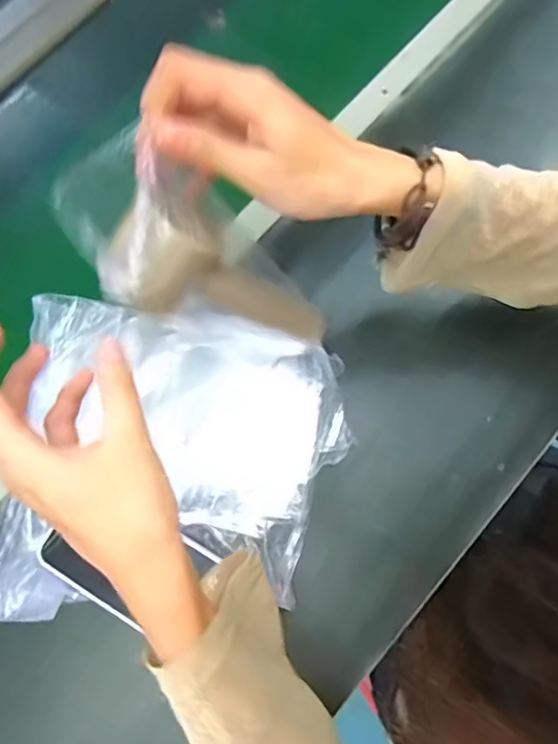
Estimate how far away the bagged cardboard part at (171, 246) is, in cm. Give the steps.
Endpoints: (129, 124), (316, 343)
True span: about 18.0 cm
Span in the image = sqrt((316 - 129)^2 + (343 - 124)^2) = 288 px
Focal length: about 530 px
Depth = focal length * true span / span in the image = 530 * 18.0 / 288 = 33.1 cm
